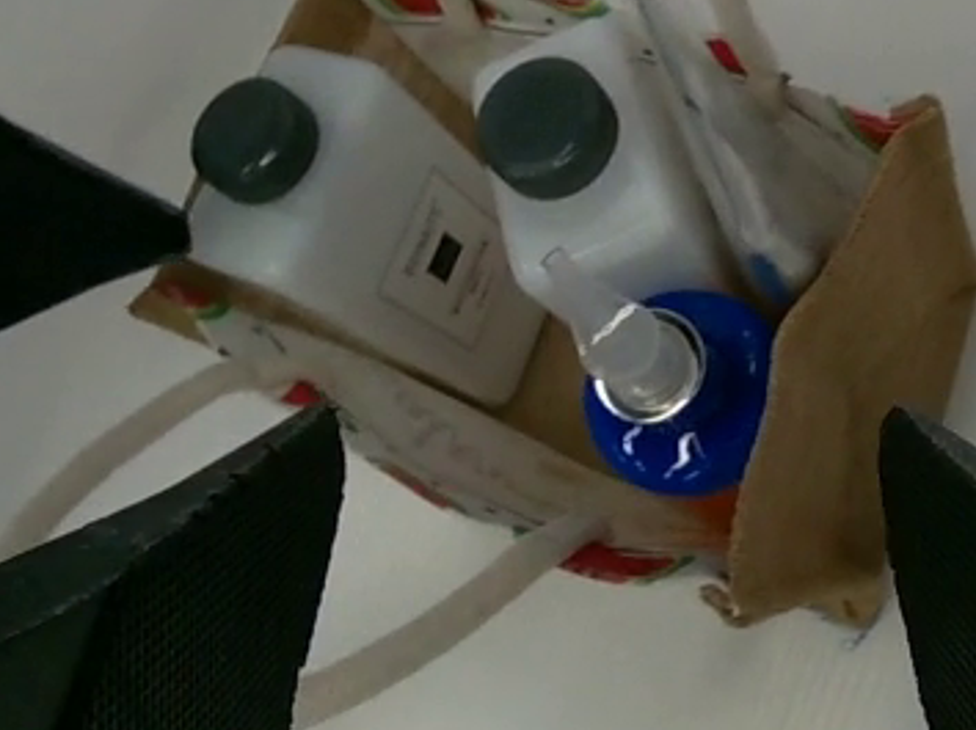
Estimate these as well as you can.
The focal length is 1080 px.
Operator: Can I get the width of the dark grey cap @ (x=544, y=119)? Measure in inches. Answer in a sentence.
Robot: A gripper closing on the dark grey cap @ (x=544, y=119) needs an opening of about 1.3 inches.
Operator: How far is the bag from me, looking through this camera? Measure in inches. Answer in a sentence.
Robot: The camera's distance to the bag comes out to 12.1 inches.
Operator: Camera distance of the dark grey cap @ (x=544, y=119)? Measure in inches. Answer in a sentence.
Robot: The z-distance from the camera to the dark grey cap @ (x=544, y=119) is 10.8 inches.
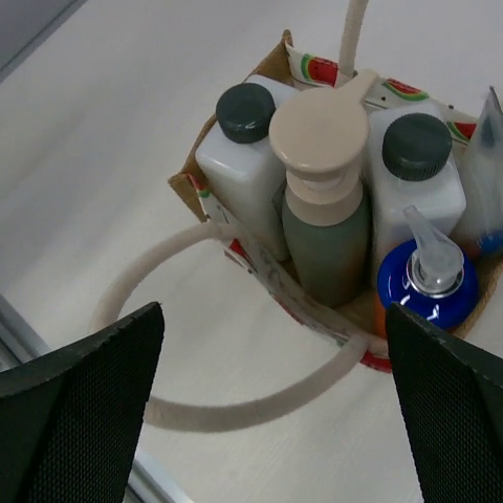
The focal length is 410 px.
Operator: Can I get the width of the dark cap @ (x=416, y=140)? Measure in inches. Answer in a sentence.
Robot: A gripper closing on the dark cap @ (x=416, y=140) needs an opening of about 1.4 inches.
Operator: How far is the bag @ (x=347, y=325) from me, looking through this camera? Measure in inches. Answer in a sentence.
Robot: The camera's distance to the bag @ (x=347, y=325) comes out to 13.8 inches.
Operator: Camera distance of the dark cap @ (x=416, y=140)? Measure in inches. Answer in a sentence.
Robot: The z-distance from the camera to the dark cap @ (x=416, y=140) is 8.5 inches.
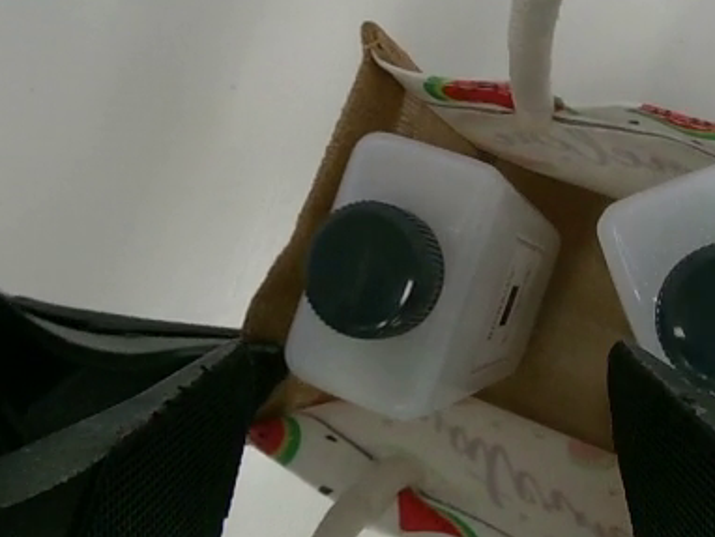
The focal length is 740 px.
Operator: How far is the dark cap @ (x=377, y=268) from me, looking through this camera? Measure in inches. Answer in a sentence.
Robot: The camera's distance to the dark cap @ (x=377, y=268) comes out to 7.1 inches.
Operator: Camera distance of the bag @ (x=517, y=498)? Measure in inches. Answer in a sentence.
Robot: The z-distance from the camera to the bag @ (x=517, y=498) is 10.0 inches.
